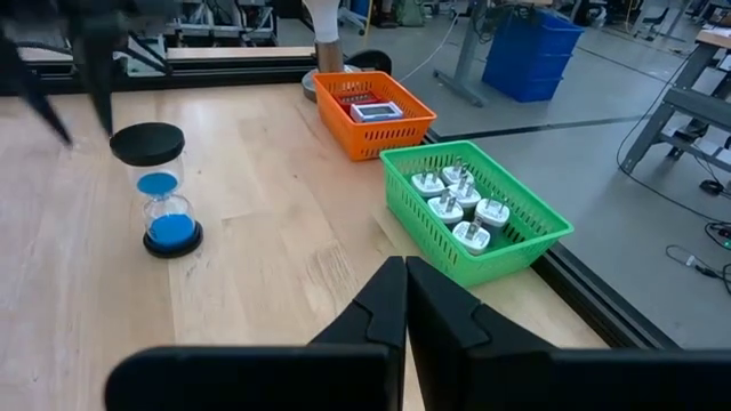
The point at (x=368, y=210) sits 38.3 cm from the camera.
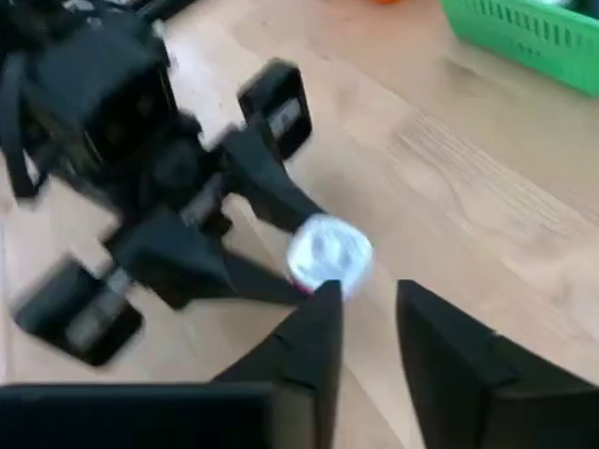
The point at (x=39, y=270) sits 35.6 cm from the camera.
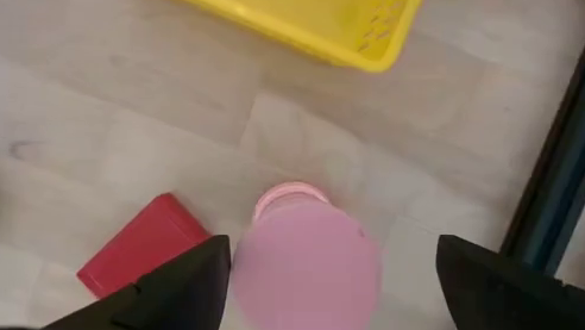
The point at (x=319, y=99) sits 20.1 cm from the camera.
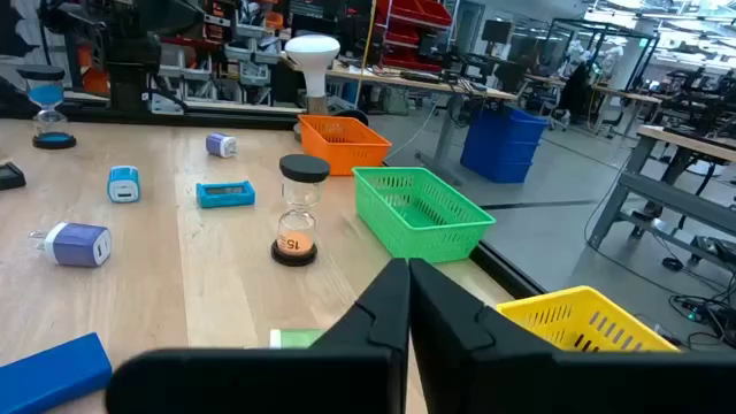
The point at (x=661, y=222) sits 280.6 cm from the camera.
